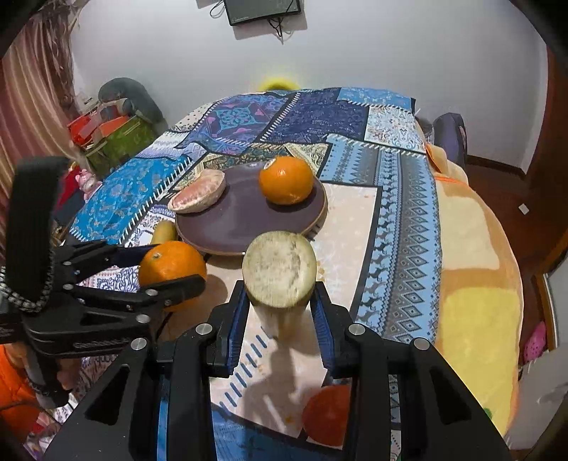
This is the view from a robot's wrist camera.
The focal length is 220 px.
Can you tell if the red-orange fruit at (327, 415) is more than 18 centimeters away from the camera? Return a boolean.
False
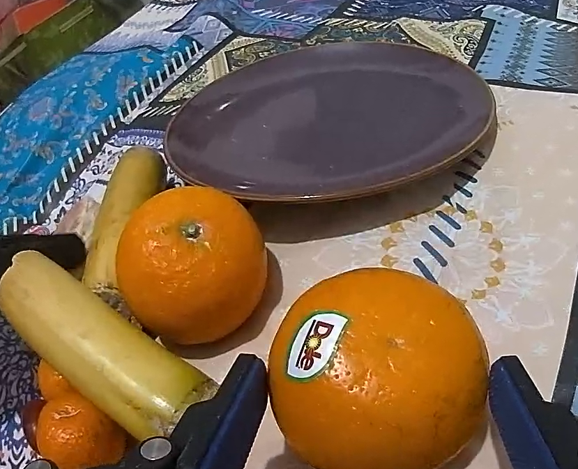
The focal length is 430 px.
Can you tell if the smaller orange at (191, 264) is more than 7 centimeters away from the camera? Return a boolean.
True
